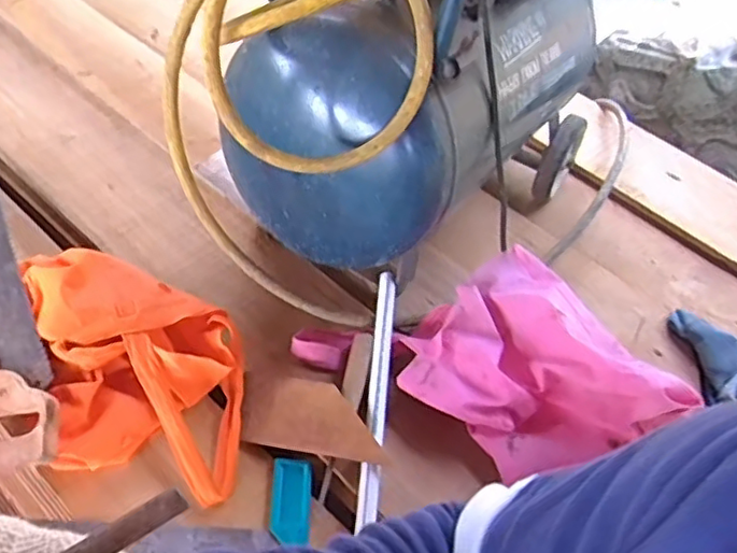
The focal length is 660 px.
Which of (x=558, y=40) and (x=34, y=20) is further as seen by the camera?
(x=34, y=20)

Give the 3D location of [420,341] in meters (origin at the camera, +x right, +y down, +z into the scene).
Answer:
(0.061, 0.078, 0.791)

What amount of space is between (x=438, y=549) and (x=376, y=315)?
477 mm

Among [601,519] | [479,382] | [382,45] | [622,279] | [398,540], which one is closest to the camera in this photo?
[601,519]

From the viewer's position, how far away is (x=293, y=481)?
2.299ft

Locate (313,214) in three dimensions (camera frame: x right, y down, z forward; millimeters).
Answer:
(-61, -68, 730)

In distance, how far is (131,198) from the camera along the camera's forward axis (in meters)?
0.935

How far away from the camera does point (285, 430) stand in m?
0.724

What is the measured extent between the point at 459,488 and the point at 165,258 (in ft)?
1.572

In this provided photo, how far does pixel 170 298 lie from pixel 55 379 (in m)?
0.156

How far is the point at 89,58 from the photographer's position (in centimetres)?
119.6

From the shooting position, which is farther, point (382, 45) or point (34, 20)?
point (34, 20)

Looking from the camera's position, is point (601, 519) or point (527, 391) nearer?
point (601, 519)

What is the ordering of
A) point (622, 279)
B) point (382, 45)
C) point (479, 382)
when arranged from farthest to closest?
point (622, 279)
point (479, 382)
point (382, 45)

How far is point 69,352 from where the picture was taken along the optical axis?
70.2 centimetres

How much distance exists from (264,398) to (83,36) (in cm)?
87.8

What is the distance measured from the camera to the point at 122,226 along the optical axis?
0.903 m

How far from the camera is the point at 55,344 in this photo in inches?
27.86

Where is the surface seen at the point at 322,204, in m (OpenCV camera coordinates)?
(-0.050, -0.078, 0.717)

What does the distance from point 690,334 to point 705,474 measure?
0.795 metres

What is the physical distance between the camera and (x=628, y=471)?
263 mm

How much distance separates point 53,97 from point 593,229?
3.031 ft

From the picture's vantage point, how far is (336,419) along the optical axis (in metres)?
0.719
